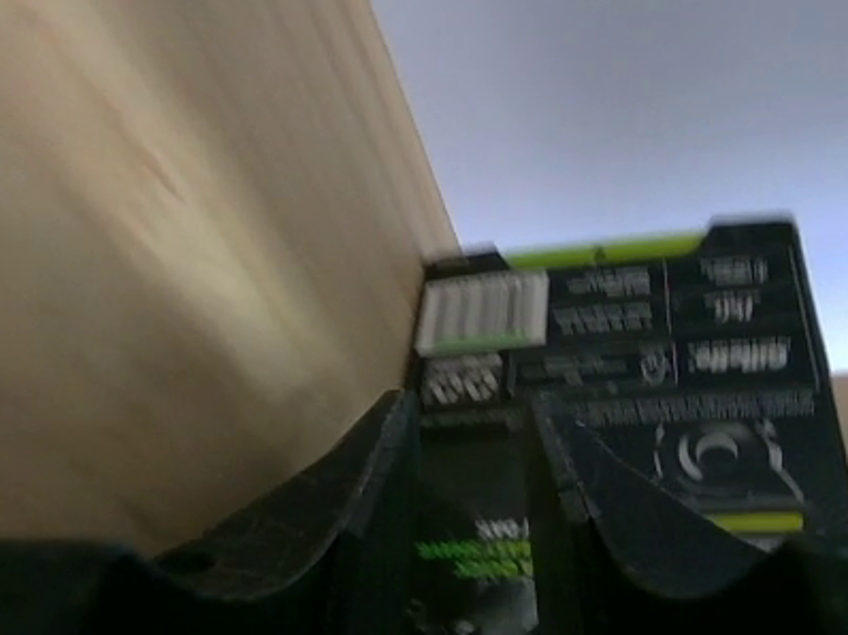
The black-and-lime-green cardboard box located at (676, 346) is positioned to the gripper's right.
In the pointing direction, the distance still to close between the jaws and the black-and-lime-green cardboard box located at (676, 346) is 2.7 cm.
